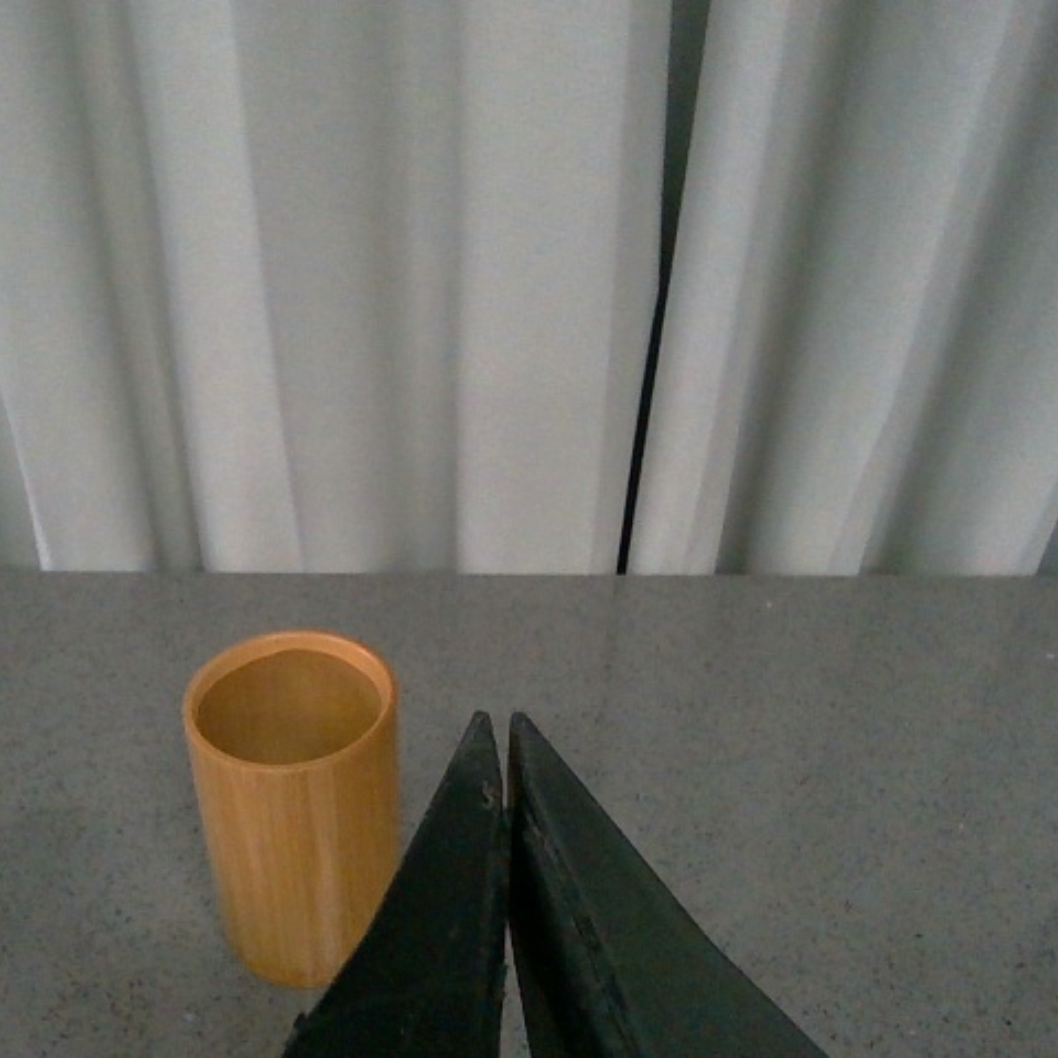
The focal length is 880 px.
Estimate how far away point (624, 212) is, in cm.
51.6
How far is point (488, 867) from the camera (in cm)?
7.4
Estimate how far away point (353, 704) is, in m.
0.368
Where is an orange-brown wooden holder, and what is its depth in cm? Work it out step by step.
Position in the image: (294, 710)
Endpoints: (288, 633), (296, 986)
Size in the image = √((296 - 288)² + (986 - 633)²) = 353 px
True size ≈ 14.6 cm
Depth = focal length · true size / size in the image = 880 · 14.6 / 353 = 36.4 cm
